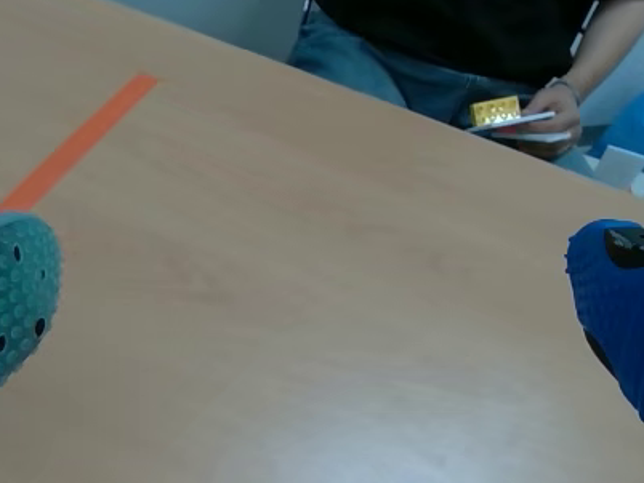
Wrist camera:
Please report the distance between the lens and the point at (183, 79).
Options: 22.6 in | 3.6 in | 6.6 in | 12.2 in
22.6 in

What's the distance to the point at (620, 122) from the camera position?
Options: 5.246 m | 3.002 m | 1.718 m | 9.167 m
1.718 m

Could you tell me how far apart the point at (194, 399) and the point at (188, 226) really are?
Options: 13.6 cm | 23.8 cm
13.6 cm

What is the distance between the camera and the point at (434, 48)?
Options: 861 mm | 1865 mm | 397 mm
861 mm

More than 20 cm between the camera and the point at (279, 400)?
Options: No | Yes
Yes

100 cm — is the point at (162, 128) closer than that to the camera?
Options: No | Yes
Yes

